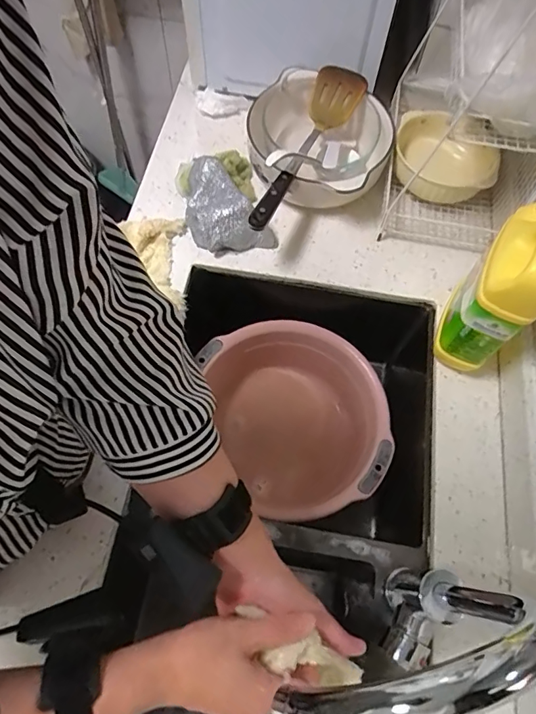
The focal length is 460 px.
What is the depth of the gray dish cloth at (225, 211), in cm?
70.5
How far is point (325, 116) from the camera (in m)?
0.663
